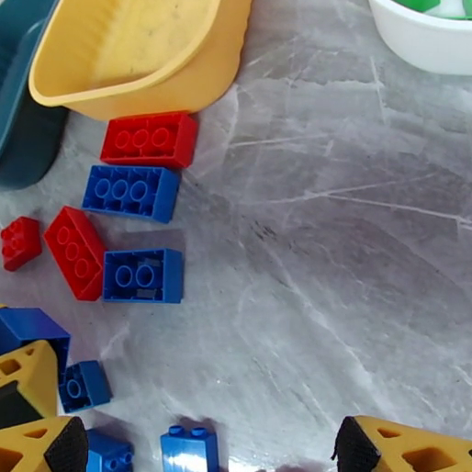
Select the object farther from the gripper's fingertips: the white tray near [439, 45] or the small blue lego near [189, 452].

white tray

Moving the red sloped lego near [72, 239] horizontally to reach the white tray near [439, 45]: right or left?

right

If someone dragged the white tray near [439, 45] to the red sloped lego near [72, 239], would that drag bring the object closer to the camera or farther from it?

farther

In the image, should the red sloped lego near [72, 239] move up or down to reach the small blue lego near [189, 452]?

down

